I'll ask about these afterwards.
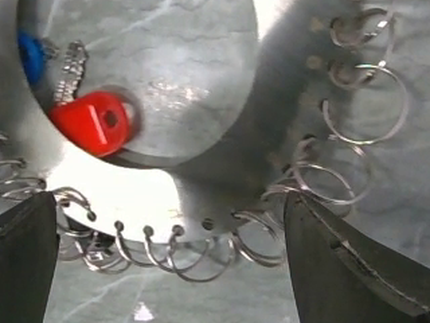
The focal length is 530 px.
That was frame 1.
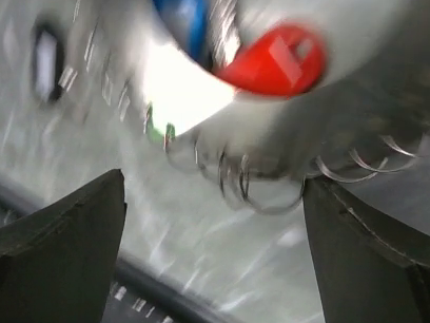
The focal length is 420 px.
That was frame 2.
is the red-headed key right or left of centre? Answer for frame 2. right
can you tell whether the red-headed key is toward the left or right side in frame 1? left
